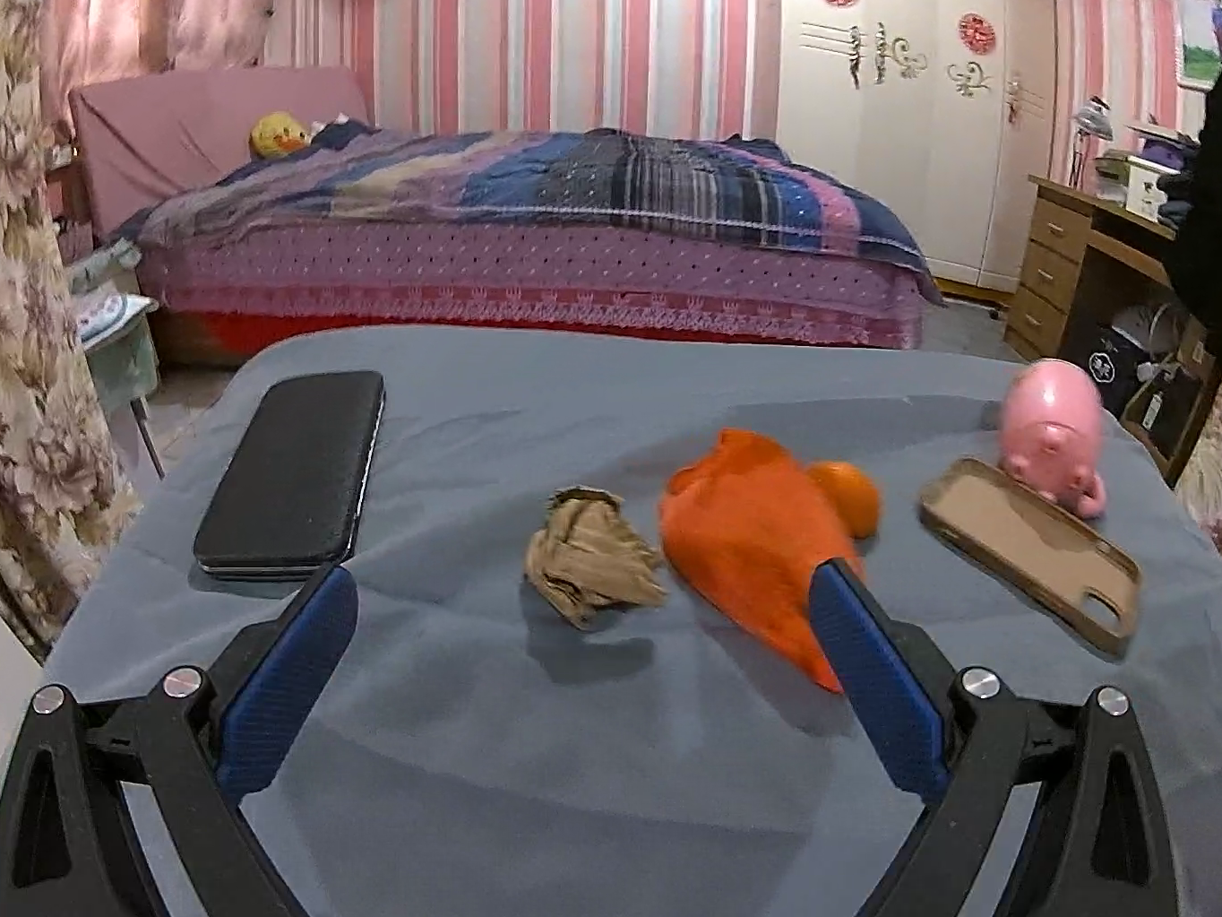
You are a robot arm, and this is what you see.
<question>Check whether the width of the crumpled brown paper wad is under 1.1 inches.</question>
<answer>No.</answer>
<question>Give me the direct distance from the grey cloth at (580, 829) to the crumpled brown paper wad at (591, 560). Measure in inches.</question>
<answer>Approximately 3.7 inches.</answer>
